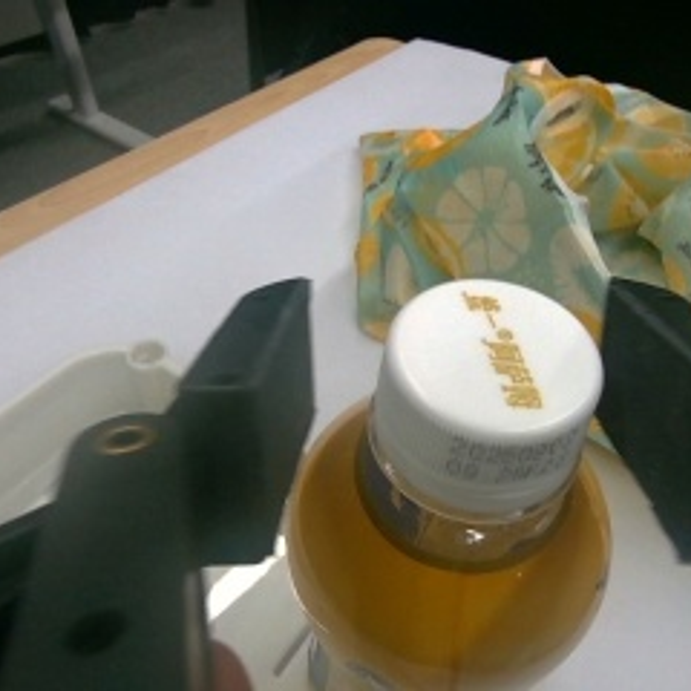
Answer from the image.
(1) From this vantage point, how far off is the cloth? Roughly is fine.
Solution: 349 millimetres
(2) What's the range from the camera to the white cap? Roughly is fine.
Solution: 77 millimetres
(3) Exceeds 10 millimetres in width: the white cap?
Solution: yes
